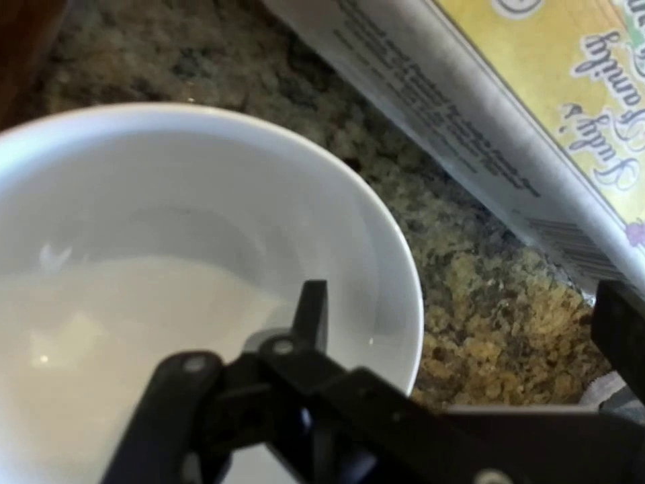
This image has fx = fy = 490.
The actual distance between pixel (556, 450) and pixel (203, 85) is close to 13.7 cm.
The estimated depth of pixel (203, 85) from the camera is 15.7 cm.
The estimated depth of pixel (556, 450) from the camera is 8.2 cm.
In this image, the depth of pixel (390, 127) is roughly 18.1 cm.
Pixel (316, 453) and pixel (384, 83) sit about 9.2 cm from each other.
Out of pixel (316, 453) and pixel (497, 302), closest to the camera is pixel (316, 453).
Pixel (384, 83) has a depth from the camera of 13.1 cm.
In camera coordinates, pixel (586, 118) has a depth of 12.5 cm.
